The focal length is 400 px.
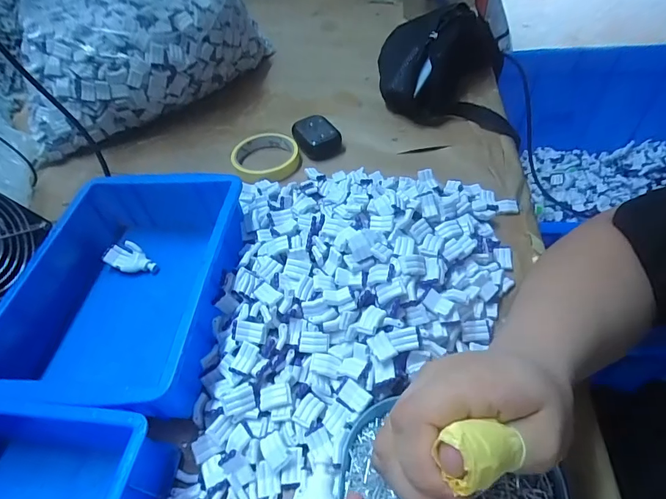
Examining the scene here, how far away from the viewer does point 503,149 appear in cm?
53.9

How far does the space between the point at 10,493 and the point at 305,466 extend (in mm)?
229

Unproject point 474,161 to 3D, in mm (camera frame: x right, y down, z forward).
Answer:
(184, -114, 520)

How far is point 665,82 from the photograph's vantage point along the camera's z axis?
84.6 centimetres

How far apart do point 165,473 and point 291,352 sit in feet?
0.42

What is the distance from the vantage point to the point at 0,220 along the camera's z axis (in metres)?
0.38

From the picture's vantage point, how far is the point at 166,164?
2.003ft

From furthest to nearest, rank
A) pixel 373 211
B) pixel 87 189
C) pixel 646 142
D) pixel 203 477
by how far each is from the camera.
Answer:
pixel 646 142 → pixel 87 189 → pixel 373 211 → pixel 203 477

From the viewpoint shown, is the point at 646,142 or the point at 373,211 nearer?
the point at 373,211

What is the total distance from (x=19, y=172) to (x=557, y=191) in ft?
3.01

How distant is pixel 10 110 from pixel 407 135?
0.69 m

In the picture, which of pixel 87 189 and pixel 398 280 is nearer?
pixel 398 280

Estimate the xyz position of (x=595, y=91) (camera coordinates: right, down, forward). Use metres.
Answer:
(0.555, -0.334, 0.846)

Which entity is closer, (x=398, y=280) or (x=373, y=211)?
(x=398, y=280)

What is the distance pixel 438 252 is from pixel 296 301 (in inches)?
5.40

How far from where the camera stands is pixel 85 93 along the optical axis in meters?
0.56

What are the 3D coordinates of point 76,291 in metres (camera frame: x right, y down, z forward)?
(-0.265, 0.044, 0.413)

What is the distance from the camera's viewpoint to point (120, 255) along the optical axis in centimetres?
44.5

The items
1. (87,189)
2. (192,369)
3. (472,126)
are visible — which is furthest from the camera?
(472,126)

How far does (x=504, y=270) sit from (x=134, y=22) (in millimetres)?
584

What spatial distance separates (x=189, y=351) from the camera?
1.128 ft

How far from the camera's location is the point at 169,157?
612 millimetres

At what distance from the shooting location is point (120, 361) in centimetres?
37.8
